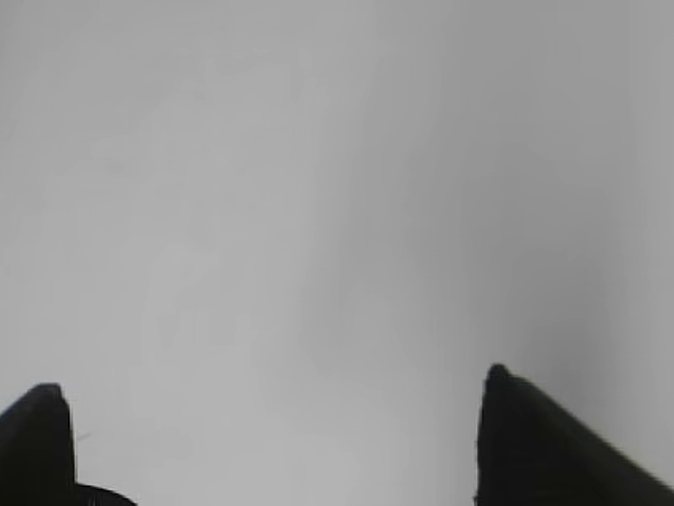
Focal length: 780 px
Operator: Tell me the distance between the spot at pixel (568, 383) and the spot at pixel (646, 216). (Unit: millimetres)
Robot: Approx. 96 millimetres.
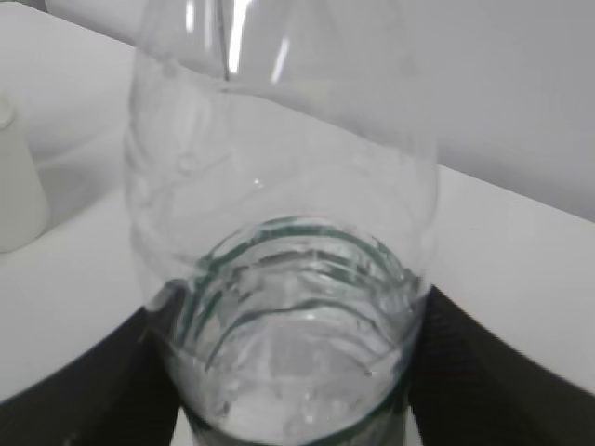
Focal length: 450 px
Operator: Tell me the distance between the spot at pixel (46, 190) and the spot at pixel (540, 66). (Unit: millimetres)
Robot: Approx. 373 millimetres.
